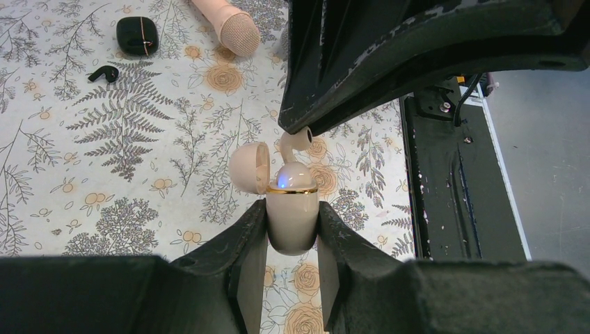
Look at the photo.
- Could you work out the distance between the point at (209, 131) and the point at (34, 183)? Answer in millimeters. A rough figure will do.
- It's about 165 mm.
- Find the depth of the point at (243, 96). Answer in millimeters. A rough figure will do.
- 362 mm, roughly.
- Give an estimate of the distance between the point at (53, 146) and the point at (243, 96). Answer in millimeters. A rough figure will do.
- Straight line: 200 mm.
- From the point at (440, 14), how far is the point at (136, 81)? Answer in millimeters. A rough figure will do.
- 348 mm
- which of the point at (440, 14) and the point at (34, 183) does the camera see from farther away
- Farther: the point at (34, 183)
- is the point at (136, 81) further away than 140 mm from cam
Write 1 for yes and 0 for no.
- 1
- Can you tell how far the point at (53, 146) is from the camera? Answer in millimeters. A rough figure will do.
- Its depth is about 290 mm.
